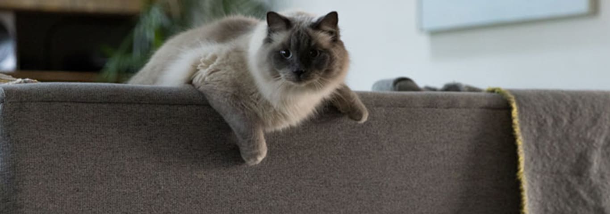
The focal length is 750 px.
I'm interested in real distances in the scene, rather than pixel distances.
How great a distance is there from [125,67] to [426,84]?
2139 mm

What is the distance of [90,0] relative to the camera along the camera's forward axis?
201 inches

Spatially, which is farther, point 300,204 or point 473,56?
point 473,56

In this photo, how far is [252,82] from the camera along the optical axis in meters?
1.57

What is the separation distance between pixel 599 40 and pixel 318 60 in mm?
1379

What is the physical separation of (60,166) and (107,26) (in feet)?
13.7

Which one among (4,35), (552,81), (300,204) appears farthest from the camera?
(4,35)

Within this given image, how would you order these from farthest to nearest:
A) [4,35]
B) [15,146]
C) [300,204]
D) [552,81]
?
[4,35]
[552,81]
[300,204]
[15,146]

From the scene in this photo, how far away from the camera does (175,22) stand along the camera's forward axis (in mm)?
4602

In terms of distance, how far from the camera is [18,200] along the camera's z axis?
1.29 meters

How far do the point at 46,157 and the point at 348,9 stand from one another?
246 centimetres

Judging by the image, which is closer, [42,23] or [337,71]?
[337,71]

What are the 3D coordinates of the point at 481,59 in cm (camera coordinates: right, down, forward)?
(69, -18, 296)

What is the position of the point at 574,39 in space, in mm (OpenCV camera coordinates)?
(934, -235, 2613)

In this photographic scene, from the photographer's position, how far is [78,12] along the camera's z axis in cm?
509

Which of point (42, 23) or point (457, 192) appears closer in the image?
point (457, 192)

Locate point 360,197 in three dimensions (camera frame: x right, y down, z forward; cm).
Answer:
(12, 20, 165)

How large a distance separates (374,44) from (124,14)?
244 centimetres

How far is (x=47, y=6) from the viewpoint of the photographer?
195 inches

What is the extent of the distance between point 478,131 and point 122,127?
85 cm

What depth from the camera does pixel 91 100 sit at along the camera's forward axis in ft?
4.45

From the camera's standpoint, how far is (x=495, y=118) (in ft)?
5.92

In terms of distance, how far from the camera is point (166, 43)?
6.57 ft
